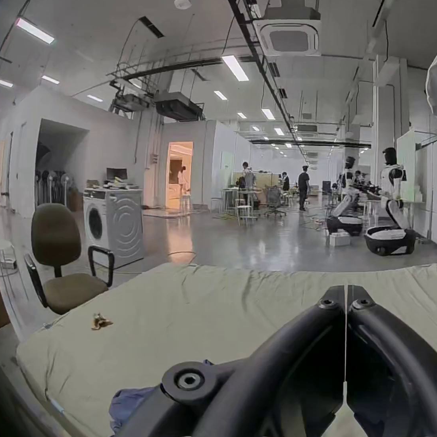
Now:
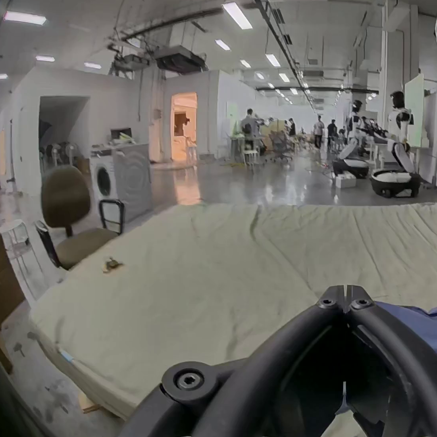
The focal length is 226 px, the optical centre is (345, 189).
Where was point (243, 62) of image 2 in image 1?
[239, 113]
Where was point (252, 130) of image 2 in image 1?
[246, 184]
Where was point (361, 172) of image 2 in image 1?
[355, 229]
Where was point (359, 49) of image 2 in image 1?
[352, 104]
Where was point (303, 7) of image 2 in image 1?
[298, 62]
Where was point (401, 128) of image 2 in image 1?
[394, 185]
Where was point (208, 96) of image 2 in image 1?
[205, 145]
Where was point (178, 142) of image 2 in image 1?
[172, 189]
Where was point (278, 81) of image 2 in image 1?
[273, 134]
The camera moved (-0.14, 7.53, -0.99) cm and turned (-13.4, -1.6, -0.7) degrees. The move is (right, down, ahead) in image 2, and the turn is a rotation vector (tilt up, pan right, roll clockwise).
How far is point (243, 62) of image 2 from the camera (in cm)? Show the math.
Same point in image 1: (239, 113)
Lens distortion: too large to triangulate
Depth ≈ 666.4 cm
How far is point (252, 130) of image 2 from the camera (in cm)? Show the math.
Same point in image 1: (246, 184)
Lens distortion: too large to triangulate
Depth ≈ 587.5 cm
